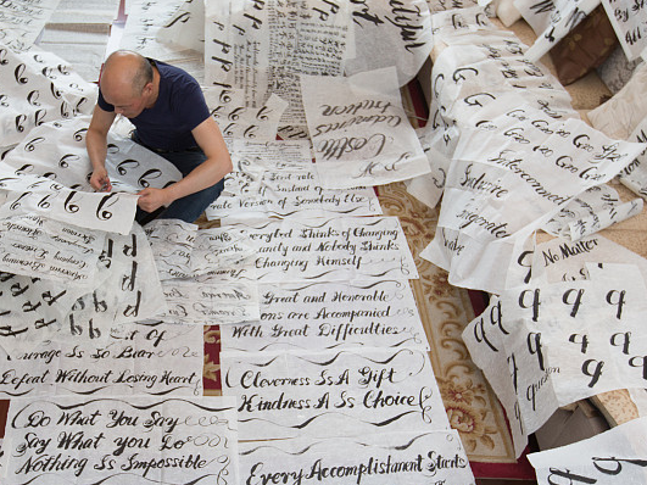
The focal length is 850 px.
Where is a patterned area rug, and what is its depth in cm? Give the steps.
Location: (449, 343)
Edge pixels: (397, 184), (492, 462)
Size in pixels = sqrt((492 - 397)^2 + (462 - 184)^2) = 294 px
Real size: about 91.4 cm
Depth = focal length * real size / size in pixels = 850 * 91.4 / 294 = 264.3 cm
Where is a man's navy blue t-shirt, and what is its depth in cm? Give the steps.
Location: (169, 111)
Edge pixels: (140, 143), (195, 82)
Size in pixels = sqrt((195 - 140)^2 + (143 - 82)^2) = 82 px
Real size: about 25.9 cm
Depth = focal length * real size / size in pixels = 850 * 25.9 / 82 = 268.5 cm
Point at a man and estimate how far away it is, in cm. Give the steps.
Location: (160, 133)
Edge pixels: (113, 53), (204, 208)
Size in pixels = sqrt((204 - 113)^2 + (208 - 53)^2) = 180 px
Real size: about 56.6 cm
Depth = focal length * real size / size in pixels = 850 * 56.6 / 180 = 267.3 cm
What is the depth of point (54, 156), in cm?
284.4
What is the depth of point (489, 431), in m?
2.49
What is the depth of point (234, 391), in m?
2.54
